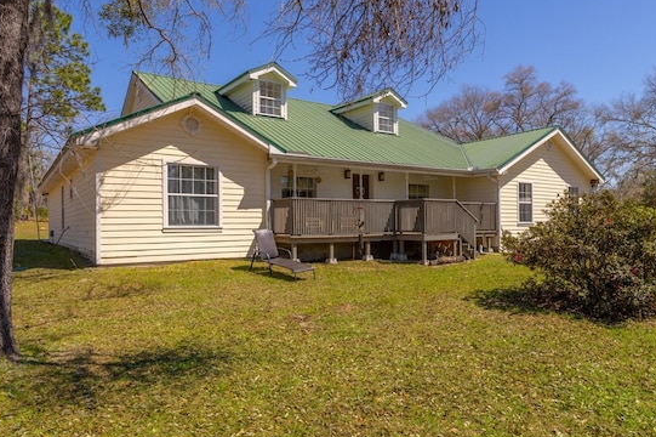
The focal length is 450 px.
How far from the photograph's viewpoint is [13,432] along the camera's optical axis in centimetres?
342

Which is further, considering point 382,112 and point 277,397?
point 382,112

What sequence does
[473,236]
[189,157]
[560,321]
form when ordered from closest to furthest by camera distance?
[560,321]
[189,157]
[473,236]

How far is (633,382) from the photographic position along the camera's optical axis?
4145 millimetres

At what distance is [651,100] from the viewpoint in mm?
33989

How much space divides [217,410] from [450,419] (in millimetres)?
1913

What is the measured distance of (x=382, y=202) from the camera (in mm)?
13464

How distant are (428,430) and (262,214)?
10039 mm

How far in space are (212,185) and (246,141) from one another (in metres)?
1.51

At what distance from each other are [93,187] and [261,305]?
6135 mm

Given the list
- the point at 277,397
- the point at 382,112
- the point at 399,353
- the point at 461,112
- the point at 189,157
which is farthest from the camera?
the point at 461,112

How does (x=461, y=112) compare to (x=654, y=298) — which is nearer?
(x=654, y=298)

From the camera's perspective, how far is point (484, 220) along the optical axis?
52.2ft

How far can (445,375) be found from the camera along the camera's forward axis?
174 inches

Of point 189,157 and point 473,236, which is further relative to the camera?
point 473,236

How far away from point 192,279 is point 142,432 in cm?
646

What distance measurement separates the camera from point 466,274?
1090 cm

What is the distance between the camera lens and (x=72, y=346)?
5399 millimetres

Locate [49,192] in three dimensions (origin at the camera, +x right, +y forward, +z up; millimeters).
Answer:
(-13107, 21705, 1222)

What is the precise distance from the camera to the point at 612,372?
175 inches

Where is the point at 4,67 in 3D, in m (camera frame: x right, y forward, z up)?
(-3.09, 4.44, 1.44)

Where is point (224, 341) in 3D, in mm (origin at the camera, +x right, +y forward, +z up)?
(-1280, 5611, -1538)

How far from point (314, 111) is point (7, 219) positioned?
46.6ft
